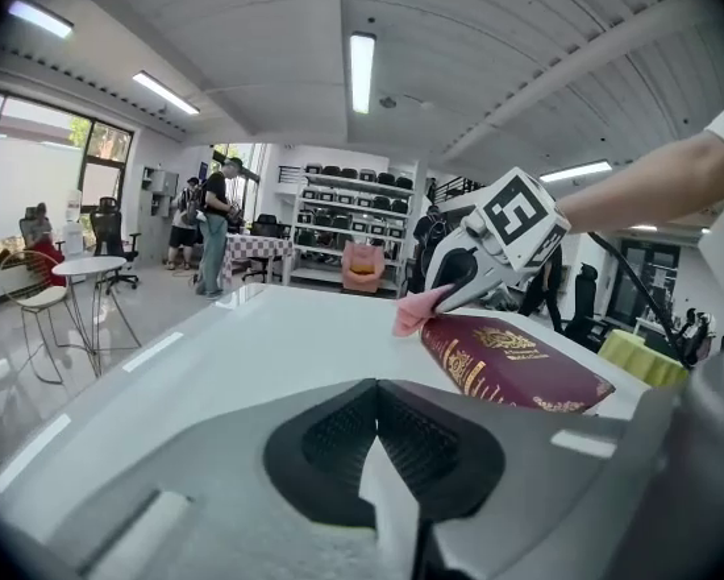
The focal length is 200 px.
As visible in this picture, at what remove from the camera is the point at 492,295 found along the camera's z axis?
3.70m

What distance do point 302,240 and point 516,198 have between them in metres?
3.63

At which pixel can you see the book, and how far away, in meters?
(514, 361), 0.176 meters

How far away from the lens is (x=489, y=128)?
192.4 cm

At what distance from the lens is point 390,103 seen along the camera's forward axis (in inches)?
68.16

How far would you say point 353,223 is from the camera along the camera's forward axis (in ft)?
11.00

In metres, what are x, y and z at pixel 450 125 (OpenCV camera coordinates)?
(1.345, -2.538, 2.347)

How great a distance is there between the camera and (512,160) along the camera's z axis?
2.62 metres

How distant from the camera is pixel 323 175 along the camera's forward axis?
3.05 metres

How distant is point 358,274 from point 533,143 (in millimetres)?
3443

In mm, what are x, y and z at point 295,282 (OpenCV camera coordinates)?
(-1191, -125, 3486)

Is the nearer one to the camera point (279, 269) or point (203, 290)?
point (203, 290)

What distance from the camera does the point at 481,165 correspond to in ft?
10.58

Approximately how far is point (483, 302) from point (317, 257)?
386.3cm

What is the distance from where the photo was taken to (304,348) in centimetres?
25.4

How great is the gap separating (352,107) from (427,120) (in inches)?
45.59

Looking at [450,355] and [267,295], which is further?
[267,295]
